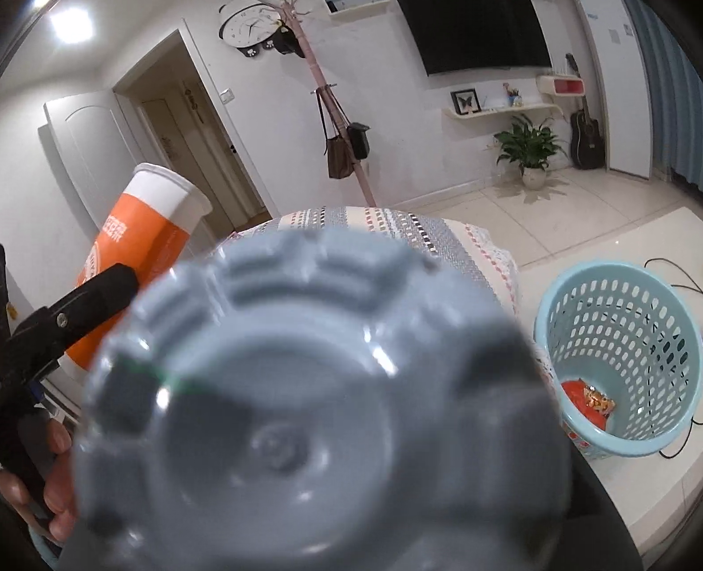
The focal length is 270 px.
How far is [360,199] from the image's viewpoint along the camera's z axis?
1840mm

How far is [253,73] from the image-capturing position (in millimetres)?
1253

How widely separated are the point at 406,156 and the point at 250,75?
3.854 feet

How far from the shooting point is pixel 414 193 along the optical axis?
1.830 m

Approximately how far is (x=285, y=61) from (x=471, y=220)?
60.30 inches

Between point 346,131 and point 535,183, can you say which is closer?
point 346,131

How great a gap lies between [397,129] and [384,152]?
18.4cm

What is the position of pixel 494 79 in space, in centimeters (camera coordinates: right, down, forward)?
(97.2, -140.1, 127.2)

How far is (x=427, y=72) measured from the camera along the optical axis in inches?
49.46

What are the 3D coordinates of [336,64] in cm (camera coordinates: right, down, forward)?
(-8.9, -134.8, 126.6)

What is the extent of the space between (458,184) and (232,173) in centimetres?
260.1

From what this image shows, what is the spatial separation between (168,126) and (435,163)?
2.867 m

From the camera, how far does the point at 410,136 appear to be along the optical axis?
5.169ft

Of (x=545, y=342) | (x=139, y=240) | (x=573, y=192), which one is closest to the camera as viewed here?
(x=139, y=240)

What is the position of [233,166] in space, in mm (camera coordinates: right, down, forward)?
(-1448, -1468, 2928)

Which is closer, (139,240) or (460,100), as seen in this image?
(139,240)

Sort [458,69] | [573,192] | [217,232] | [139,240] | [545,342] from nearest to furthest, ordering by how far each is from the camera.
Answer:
[139,240] → [545,342] → [458,69] → [573,192] → [217,232]

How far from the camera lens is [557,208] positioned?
1319mm

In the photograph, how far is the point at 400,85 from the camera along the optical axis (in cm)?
135.7

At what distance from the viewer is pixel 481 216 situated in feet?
5.012

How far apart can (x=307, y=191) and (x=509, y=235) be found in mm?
1323

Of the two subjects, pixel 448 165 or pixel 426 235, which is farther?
pixel 448 165

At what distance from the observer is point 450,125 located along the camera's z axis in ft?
4.953
